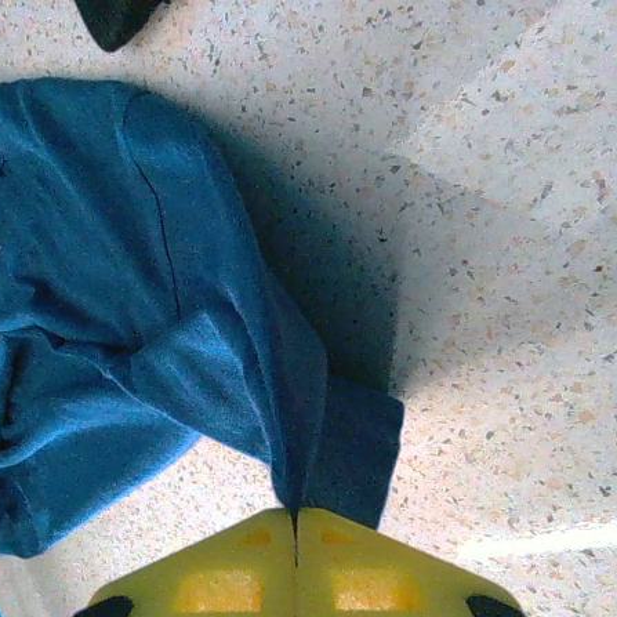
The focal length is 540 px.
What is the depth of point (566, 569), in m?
0.168
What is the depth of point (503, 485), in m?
0.173
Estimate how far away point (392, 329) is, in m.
0.183
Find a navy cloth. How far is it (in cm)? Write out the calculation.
Position in the image: (80, 318)
Endpoints: (104, 82), (142, 482)
Size in pixels = √((142 - 104)² + (482 - 82)²) = 402 px
Real size ≈ 20.6 cm
Distance from the camera = focal length · real size / size in pixels = 540 · 20.6 / 402 = 27.7 cm
